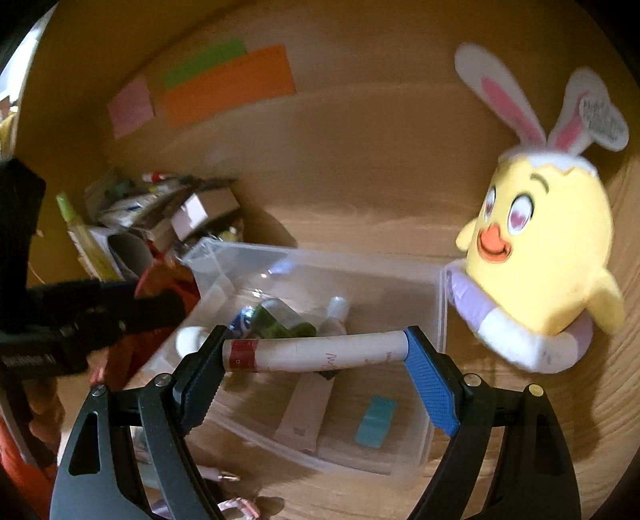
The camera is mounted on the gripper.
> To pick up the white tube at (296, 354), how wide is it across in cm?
1.5 cm.
